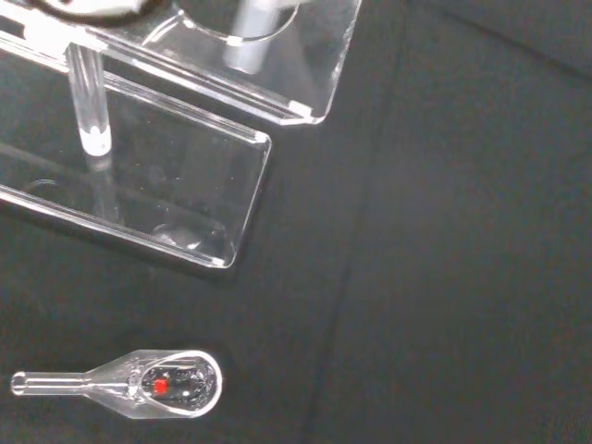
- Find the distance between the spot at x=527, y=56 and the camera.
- 47.3 cm.
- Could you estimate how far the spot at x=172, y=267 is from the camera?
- 34.3 cm.
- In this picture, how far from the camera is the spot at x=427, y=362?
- 37.2 cm.
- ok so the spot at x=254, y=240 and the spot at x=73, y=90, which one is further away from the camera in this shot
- The spot at x=254, y=240.
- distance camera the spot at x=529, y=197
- 43.3 cm.
